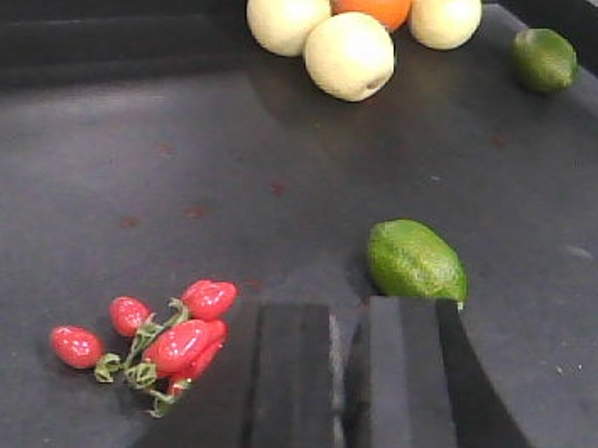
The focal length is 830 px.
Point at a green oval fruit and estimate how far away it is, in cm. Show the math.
Location: (413, 262)
Edge pixels: (369, 254), (461, 263)
Size in pixels = sqrt((461 - 369)^2 + (263 - 254)^2) = 92 px
Real size ≈ 6.3 cm
Depth = focal length * real size / size in pixels = 830 * 6.3 / 92 = 56.8 cm
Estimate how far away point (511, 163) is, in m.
0.77
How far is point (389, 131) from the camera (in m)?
0.76
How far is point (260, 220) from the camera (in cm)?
61.7
